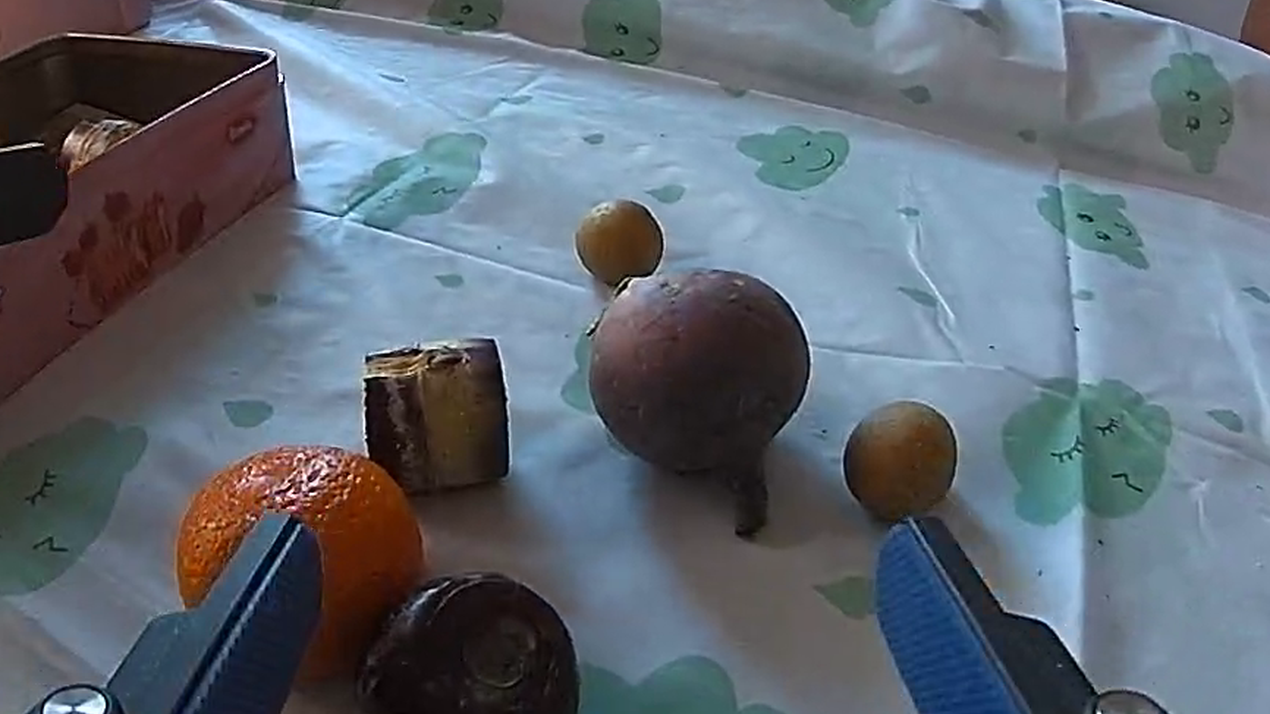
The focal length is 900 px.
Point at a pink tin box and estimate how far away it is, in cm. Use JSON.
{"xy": [43, 291], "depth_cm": 22.4}
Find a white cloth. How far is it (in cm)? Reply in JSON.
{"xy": [879, 188], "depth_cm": 33.3}
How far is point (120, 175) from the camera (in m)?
0.245
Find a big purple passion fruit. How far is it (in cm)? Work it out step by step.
Location: (698, 371)
Edges: (610, 304), (781, 428)
Size in the image = sqrt((781 - 610)**2 + (428 - 304)**2) = 211 px
True size ~ 4.6 cm
Distance = focal length * true size / size in the image = 900 * 4.6 / 211 = 19.6 cm
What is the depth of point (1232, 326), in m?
0.258
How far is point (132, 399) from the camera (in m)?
0.216
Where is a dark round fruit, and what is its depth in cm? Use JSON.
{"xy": [471, 679], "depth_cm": 13.3}
